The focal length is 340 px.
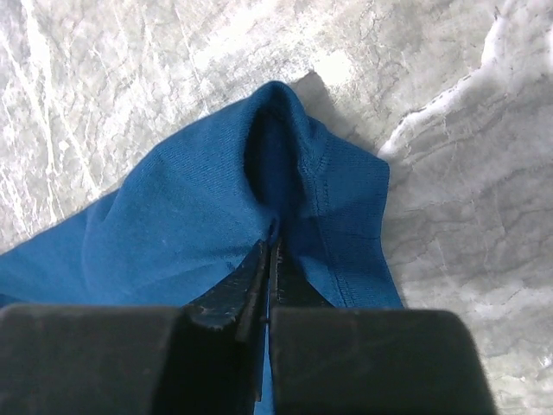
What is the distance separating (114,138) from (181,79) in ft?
0.191

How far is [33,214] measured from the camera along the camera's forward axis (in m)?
0.247

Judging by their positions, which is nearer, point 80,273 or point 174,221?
point 174,221

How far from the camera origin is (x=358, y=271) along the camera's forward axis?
137 millimetres

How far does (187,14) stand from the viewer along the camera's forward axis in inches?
5.06

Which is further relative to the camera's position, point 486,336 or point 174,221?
point 174,221

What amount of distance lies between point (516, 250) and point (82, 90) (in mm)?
202

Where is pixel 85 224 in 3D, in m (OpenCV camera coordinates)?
(-0.126, 0.012, 0.214)

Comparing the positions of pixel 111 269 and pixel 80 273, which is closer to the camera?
pixel 111 269

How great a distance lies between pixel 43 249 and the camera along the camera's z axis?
0.247 meters

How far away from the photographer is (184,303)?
0.194 metres

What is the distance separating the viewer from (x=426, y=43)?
0.327 feet

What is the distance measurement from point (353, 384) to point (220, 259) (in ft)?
0.451

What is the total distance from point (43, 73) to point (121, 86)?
0.056 metres

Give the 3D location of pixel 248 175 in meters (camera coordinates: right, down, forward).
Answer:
(-0.014, -0.012, 0.131)

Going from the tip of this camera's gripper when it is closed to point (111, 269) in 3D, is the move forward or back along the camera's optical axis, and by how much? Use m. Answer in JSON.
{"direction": "forward", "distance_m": 0.044}

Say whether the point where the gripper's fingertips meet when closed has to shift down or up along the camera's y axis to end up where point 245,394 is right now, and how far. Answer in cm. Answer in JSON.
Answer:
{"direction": "down", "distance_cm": 2.1}

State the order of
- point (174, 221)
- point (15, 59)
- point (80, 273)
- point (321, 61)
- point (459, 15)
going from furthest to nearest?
point (80, 273)
point (15, 59)
point (174, 221)
point (321, 61)
point (459, 15)

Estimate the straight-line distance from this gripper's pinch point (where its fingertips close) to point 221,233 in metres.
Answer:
0.023

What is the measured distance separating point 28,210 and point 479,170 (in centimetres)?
28.6

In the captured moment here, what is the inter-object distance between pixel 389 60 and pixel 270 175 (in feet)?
0.189

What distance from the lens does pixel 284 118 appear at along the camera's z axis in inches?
4.77

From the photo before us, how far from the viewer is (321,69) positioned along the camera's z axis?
0.379 feet

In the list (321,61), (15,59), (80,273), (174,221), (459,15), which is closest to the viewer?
(459,15)

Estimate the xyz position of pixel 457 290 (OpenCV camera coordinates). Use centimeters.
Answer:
(6.6, 3.2, 12.8)

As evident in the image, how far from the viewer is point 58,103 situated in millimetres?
182

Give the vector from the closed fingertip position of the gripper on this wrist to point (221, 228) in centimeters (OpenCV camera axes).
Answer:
(-2.2, -0.8, 0.1)
